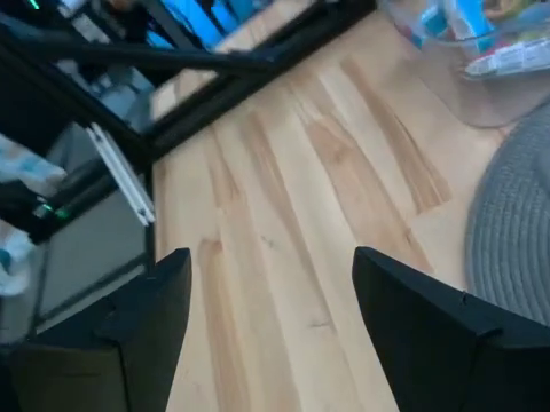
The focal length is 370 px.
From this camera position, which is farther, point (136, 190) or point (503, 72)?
point (136, 190)

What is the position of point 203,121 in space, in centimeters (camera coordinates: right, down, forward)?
(-10.5, -12.2, 53.6)

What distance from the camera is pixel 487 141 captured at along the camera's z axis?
1.036 ft

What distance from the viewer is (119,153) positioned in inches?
19.62

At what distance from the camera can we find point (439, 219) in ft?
0.999

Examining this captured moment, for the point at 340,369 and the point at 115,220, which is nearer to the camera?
the point at 340,369

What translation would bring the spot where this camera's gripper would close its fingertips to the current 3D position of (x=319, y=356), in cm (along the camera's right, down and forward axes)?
(3.2, 10.1, 18.9)

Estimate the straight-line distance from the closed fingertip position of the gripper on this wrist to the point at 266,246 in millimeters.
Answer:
270

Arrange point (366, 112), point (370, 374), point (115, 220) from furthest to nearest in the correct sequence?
point (115, 220) > point (366, 112) > point (370, 374)

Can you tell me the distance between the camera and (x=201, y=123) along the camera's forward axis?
1.760 ft

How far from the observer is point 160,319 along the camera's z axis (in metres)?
0.076

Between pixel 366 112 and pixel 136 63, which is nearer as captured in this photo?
pixel 366 112

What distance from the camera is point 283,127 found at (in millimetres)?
453

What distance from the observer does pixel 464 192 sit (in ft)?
1.000

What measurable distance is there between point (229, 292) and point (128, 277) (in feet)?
0.554

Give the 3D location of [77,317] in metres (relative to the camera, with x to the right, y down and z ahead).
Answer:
(-0.036, 0.020, 0.065)

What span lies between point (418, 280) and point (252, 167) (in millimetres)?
374

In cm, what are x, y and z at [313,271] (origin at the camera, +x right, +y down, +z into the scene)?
(3.3, 5.9, 33.8)

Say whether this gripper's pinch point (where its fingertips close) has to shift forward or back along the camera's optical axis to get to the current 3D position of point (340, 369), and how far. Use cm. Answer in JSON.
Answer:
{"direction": "forward", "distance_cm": 17.7}

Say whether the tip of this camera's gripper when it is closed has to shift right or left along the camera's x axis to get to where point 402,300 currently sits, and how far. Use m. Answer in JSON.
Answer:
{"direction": "right", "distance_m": 0.025}

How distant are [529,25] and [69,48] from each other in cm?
45.6

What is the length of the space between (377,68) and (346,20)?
10.1cm

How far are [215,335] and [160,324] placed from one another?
29.9cm

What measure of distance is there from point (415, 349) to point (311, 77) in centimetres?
44.0

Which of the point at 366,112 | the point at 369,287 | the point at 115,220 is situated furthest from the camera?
the point at 115,220

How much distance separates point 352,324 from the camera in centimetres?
29.8

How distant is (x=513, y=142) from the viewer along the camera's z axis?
11.97 inches
